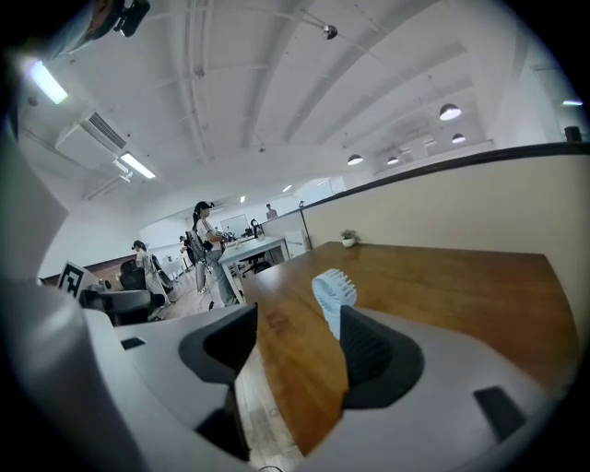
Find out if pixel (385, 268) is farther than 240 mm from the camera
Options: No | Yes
Yes
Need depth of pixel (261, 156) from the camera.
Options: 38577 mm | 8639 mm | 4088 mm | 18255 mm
4088 mm
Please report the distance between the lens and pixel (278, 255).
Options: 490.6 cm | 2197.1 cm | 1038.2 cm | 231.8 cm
231.8 cm
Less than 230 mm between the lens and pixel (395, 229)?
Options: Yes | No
No
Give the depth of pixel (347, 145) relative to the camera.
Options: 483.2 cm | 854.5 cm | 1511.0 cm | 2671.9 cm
483.2 cm
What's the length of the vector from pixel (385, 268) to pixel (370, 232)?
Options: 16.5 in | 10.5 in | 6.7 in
10.5 in
